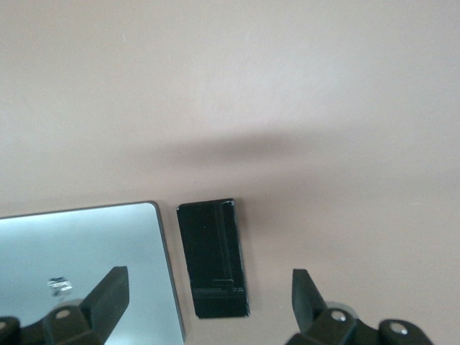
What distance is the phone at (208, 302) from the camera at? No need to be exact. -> 35 cm
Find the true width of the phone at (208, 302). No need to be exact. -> 7 cm
